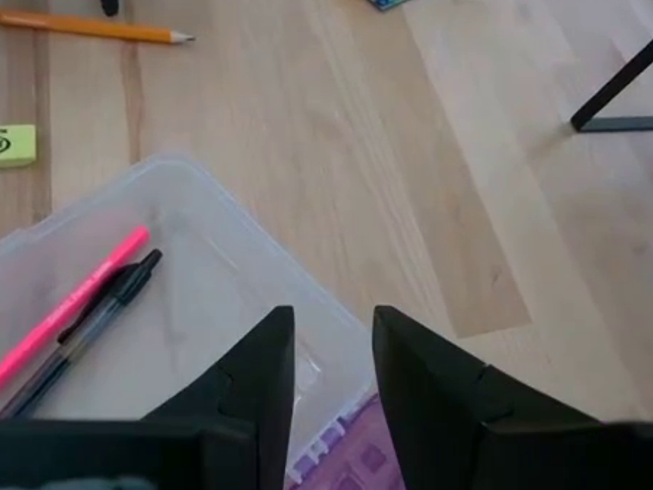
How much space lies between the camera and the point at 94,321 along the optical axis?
187mm

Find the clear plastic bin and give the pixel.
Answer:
(213, 292)

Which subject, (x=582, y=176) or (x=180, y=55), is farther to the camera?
(x=582, y=176)

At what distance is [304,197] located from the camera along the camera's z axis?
0.251 m

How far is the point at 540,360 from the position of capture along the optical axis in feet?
0.823

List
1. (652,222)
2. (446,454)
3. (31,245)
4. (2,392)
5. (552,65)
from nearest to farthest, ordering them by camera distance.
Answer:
(446,454)
(2,392)
(31,245)
(652,222)
(552,65)

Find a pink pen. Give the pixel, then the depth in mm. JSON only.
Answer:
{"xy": [54, 328], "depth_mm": 183}

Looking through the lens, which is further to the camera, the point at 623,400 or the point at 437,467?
the point at 623,400

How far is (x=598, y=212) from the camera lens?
0.311m

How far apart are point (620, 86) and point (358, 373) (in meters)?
0.246

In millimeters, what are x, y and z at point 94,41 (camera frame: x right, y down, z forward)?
(-131, -115, 253)

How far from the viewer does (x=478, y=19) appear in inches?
14.25

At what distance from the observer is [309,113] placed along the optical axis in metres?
0.276

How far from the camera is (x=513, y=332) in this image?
0.831 ft

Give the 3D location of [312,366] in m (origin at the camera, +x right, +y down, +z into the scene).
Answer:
(-0.007, 0.055, 0.212)

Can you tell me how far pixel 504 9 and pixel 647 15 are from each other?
0.505 ft

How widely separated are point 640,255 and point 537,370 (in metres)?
0.118

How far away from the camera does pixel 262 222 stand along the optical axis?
237 mm

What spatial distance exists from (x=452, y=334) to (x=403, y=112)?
141 mm
